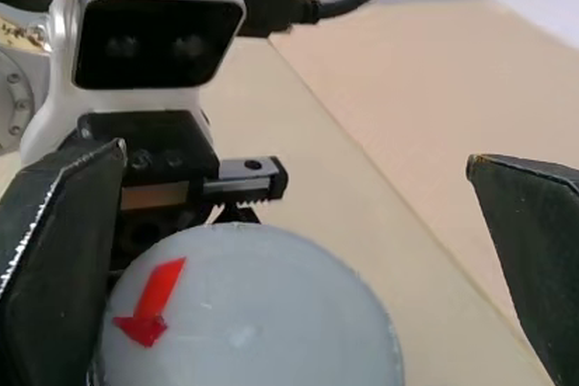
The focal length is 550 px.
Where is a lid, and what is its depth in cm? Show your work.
Location: (247, 333)
Edge pixels: (110, 296), (401, 360)
Size in pixels = sqrt((401 - 110)^2 + (360 - 296)^2) = 298 px
Real size ≈ 5.1 cm
Distance = focal length * real size / size in pixels = 550 * 5.1 / 298 = 9.4 cm
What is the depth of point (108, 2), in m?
0.126
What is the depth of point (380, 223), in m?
0.395
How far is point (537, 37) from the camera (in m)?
0.771
